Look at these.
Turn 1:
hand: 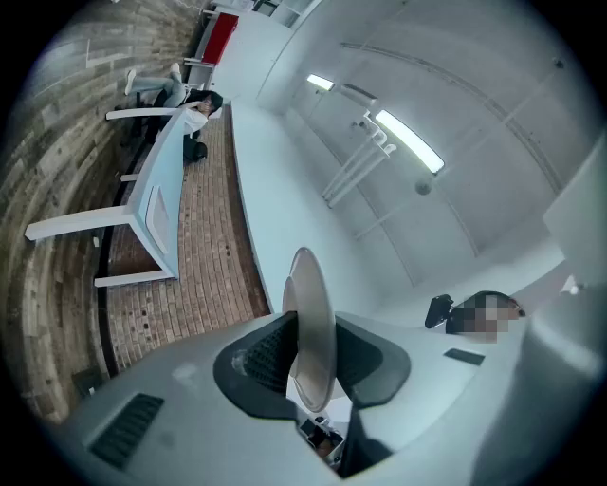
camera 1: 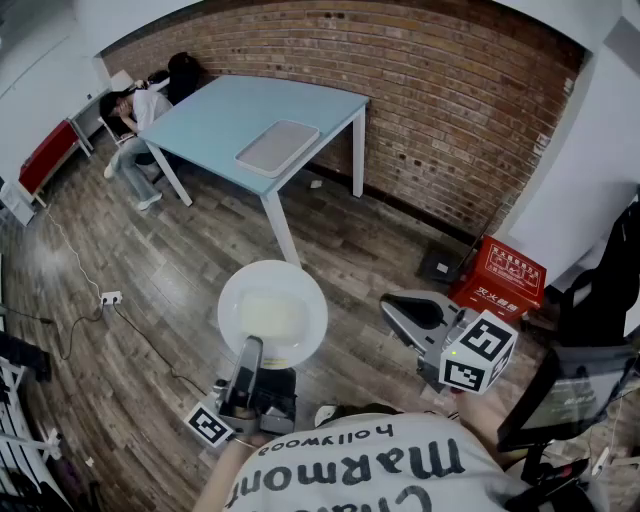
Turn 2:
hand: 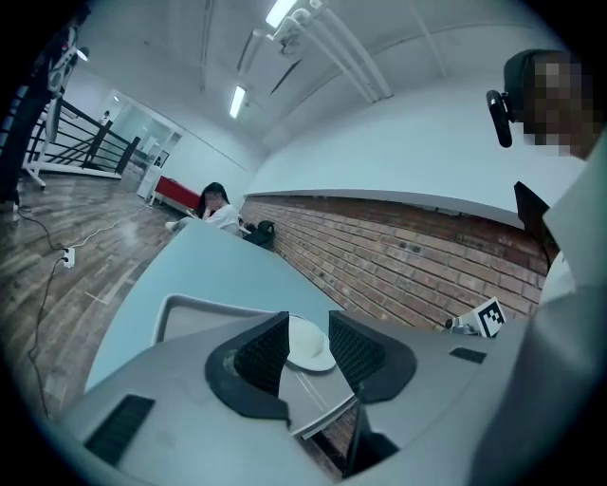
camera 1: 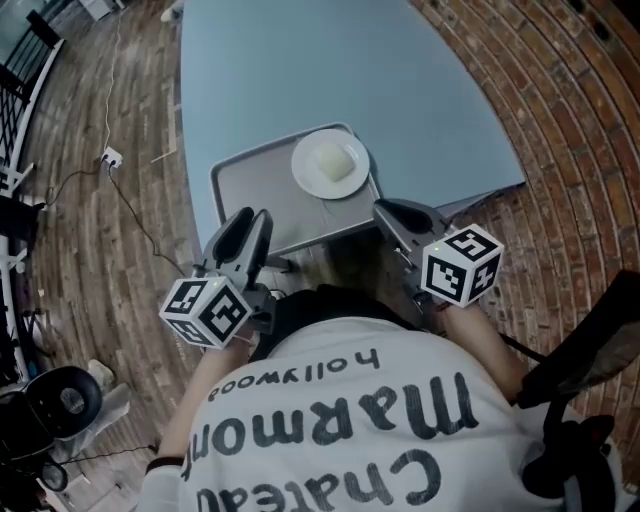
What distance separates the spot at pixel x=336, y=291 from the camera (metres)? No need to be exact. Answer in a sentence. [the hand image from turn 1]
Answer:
The spot at pixel x=336, y=291 sits about 1.6 m away.
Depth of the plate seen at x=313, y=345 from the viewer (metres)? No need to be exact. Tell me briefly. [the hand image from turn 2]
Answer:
About 0.3 m from the camera.
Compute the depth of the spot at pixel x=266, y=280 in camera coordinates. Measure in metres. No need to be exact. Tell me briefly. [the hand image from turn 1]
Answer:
About 1.2 m.
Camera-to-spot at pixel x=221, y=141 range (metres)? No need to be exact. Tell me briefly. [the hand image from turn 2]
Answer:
3.3 m.
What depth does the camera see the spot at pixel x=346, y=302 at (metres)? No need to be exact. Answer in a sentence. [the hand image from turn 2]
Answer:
That's 0.8 m.
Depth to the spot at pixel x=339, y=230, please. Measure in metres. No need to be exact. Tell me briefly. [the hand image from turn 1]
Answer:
About 2.2 m.
